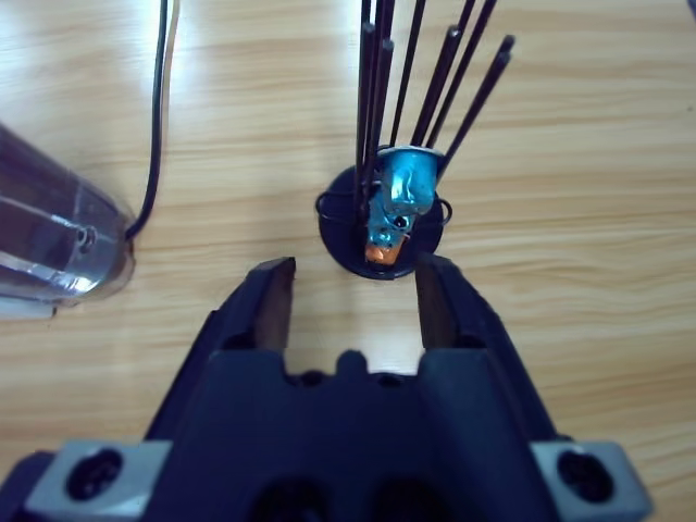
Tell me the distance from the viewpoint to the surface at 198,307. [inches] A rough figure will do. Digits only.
11

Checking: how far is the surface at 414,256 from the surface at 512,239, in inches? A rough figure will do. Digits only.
4

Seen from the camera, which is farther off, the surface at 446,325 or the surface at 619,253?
surface at 619,253

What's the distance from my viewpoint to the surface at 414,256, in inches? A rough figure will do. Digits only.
11

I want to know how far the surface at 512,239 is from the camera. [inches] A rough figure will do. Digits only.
11

